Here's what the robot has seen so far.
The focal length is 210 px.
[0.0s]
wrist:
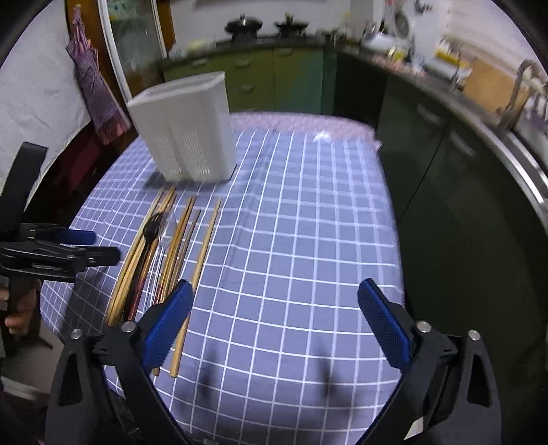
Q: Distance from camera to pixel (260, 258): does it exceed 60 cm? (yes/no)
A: no
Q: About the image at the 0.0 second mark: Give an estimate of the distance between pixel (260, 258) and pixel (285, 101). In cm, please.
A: 175.8 cm
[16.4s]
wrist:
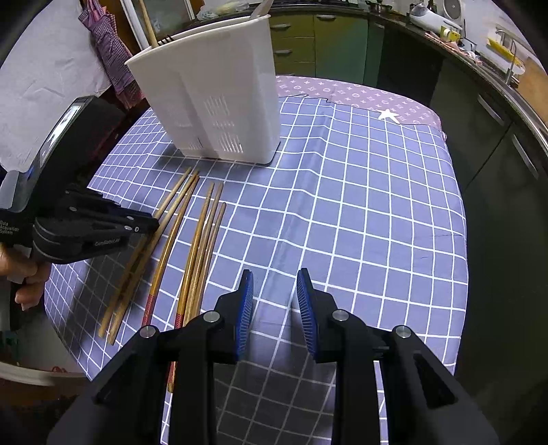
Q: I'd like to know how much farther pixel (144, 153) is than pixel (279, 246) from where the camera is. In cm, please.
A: 10.1 cm
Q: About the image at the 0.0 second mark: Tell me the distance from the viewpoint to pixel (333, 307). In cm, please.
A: 20.9 cm
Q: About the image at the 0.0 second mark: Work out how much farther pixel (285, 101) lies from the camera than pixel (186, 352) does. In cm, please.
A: 141.0 cm
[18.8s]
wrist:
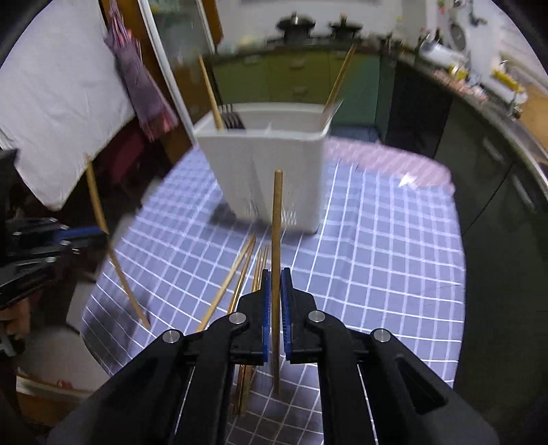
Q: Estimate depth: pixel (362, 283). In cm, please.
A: 24.2 cm
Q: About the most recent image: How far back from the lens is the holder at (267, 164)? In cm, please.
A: 21.2 cm
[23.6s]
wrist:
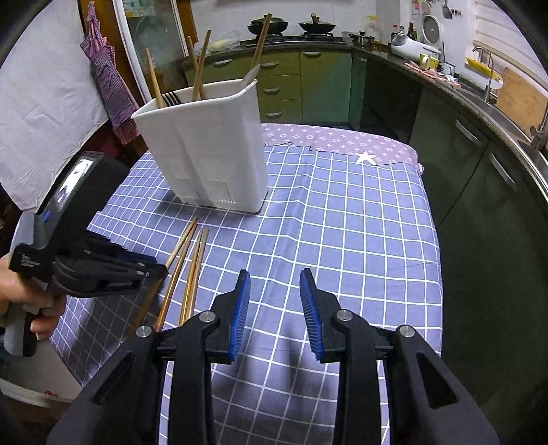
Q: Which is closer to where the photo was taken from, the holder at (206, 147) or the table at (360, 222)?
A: the holder
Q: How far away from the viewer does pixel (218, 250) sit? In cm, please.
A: 25.2 cm
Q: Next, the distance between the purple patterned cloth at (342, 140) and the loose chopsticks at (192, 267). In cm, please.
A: 33.9 cm
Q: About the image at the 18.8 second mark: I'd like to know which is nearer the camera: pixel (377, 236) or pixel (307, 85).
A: pixel (377, 236)
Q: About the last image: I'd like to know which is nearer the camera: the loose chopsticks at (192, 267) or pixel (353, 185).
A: the loose chopsticks at (192, 267)
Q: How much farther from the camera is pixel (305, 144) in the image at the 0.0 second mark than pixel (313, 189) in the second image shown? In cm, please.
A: 16.6 cm
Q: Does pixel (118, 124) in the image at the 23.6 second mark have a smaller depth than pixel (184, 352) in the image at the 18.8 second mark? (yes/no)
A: no
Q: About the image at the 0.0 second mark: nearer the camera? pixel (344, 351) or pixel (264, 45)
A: pixel (344, 351)
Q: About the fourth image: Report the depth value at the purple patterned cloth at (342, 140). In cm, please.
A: 36.5 cm
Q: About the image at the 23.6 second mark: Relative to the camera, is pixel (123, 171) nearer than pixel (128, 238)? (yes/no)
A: yes
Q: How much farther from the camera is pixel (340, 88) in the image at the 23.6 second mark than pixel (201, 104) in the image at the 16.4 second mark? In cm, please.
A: 120.3 cm
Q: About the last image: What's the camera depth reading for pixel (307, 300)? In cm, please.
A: 9.7 cm
